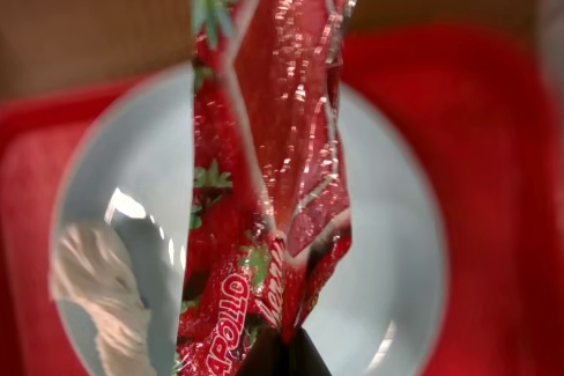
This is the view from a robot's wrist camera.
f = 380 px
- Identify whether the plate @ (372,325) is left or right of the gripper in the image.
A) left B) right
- B
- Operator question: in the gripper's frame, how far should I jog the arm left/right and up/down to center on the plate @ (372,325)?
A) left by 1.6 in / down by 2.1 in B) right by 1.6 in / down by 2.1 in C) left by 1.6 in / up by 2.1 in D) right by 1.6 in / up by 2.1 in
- B
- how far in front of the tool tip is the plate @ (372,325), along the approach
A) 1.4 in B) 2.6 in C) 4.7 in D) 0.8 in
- B
